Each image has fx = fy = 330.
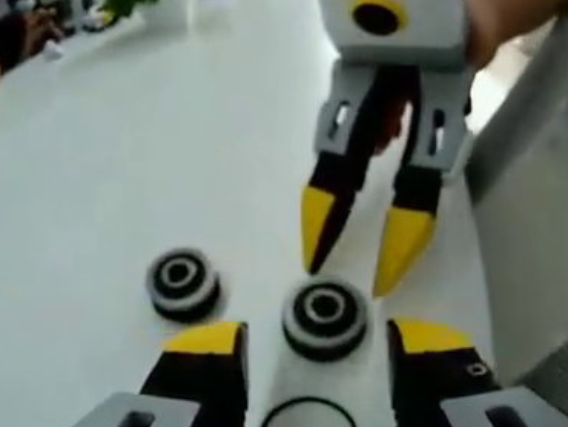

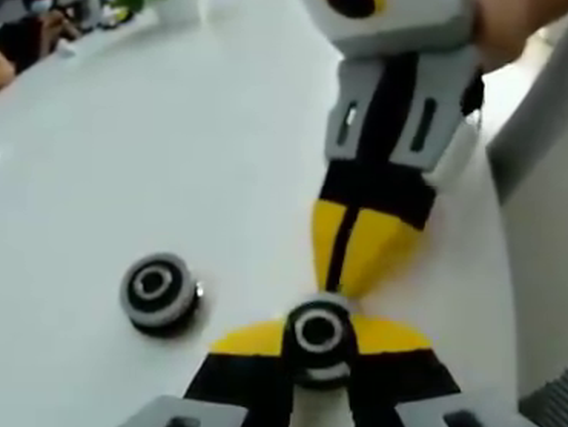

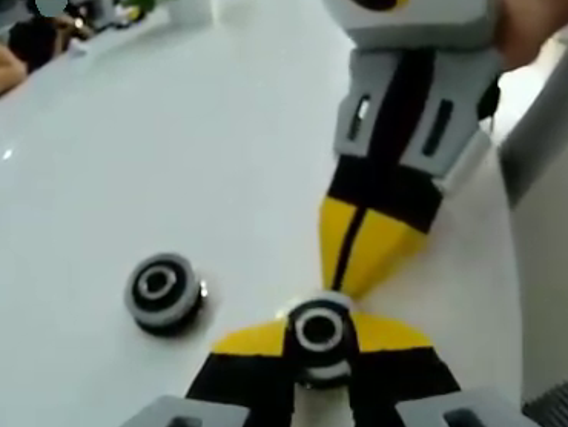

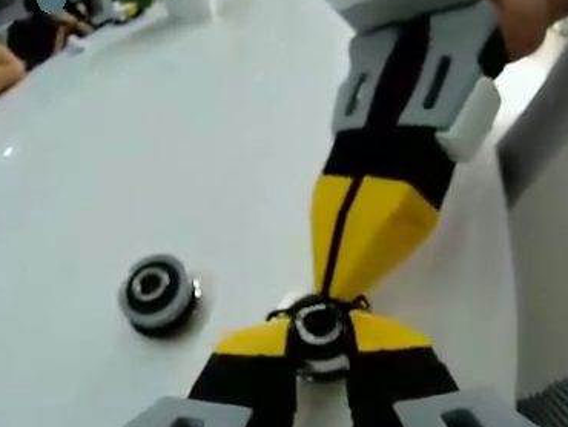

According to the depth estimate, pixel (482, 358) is 12 cm from the camera.
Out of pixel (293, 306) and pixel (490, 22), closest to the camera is pixel (490, 22).
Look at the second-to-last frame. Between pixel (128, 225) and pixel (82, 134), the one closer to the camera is pixel (128, 225).
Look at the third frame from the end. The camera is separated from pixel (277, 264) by 18 cm.
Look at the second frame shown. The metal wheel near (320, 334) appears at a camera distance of 13 cm.
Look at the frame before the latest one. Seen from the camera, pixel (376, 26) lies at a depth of 12 cm.
